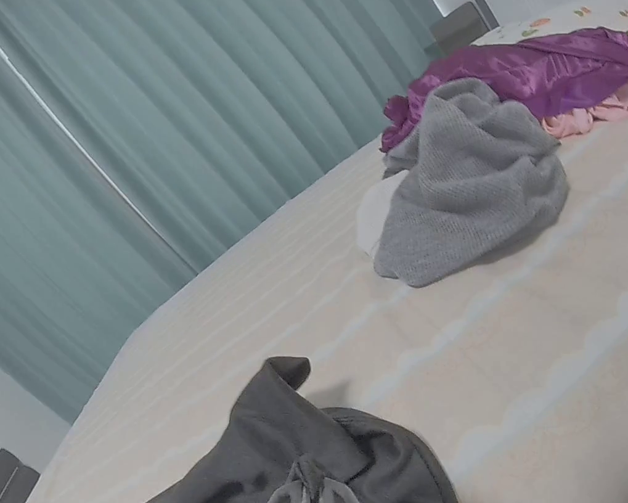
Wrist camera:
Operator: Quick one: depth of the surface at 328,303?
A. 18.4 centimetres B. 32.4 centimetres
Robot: B. 32.4 centimetres
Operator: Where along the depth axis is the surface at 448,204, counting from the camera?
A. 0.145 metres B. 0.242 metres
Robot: B. 0.242 metres
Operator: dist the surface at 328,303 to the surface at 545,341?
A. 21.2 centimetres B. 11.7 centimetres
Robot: A. 21.2 centimetres
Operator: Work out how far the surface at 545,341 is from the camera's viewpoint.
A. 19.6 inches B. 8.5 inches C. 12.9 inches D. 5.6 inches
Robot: D. 5.6 inches
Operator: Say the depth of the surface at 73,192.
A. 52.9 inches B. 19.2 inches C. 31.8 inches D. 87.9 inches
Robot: A. 52.9 inches
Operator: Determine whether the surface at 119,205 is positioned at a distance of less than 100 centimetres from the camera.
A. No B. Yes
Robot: A. No
